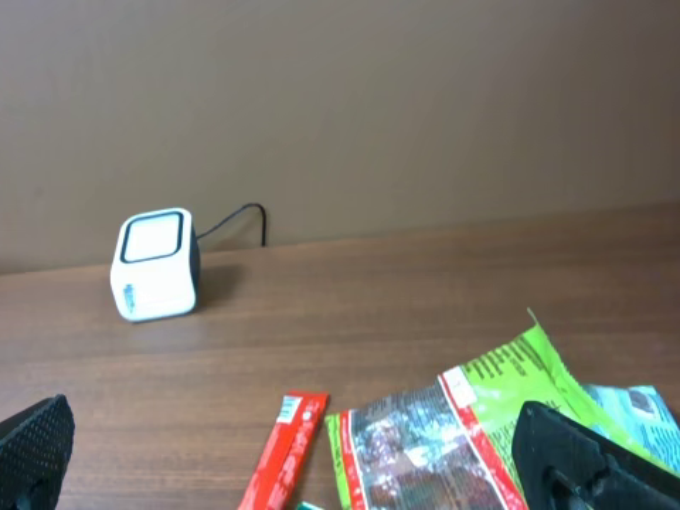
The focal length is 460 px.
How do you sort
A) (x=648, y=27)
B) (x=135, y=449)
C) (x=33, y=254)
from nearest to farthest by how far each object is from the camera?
(x=135, y=449), (x=648, y=27), (x=33, y=254)

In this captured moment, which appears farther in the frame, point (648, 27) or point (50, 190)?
point (50, 190)

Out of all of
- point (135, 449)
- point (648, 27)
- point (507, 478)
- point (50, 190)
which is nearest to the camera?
point (507, 478)

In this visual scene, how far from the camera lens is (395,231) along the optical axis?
0.638 m

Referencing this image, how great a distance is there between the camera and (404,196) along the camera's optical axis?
2.015 feet

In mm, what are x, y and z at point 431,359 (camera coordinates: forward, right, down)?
(392, 75, 87)

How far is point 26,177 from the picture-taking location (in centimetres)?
59.9

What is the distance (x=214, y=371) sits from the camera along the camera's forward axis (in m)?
0.406

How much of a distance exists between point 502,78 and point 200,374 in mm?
461

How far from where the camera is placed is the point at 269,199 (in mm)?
614

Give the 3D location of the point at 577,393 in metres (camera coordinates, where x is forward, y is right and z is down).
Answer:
(0.245, 0.119, 0.070)

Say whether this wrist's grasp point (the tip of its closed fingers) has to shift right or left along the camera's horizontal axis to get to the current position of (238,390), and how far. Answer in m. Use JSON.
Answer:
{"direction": "left", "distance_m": 0.075}

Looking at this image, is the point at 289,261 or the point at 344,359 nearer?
the point at 344,359

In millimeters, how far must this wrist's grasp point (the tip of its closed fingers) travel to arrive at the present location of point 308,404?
270

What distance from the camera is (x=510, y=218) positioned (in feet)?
2.061

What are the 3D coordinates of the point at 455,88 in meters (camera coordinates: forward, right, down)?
(0.550, 0.133, -0.194)

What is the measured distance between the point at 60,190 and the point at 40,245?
0.107 meters

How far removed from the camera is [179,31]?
514 mm

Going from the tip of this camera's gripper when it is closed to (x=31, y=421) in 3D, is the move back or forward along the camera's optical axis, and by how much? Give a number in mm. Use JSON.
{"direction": "back", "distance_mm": 19}

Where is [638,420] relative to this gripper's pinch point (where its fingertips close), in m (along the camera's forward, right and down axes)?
(0.187, 0.181, 0.061)

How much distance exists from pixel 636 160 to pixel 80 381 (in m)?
0.673

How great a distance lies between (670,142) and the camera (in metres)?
0.583

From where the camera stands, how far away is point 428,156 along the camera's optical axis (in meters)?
0.588

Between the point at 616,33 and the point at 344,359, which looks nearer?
the point at 344,359

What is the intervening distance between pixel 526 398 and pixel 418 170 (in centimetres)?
38.9

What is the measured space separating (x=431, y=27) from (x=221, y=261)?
0.381 m

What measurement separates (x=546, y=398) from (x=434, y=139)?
394 millimetres
